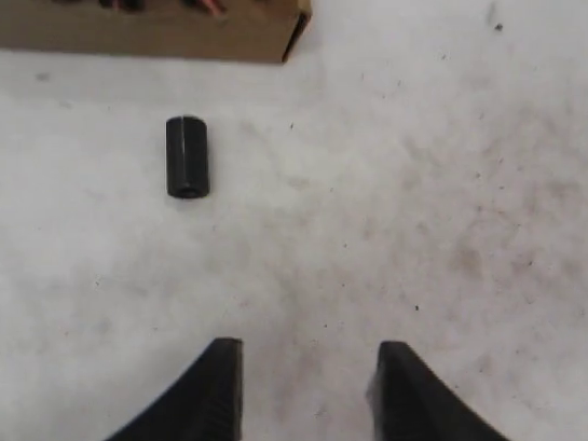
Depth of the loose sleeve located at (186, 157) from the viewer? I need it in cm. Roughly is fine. 22 centimetres
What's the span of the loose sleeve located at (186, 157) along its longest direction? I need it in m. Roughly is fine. 0.03 metres
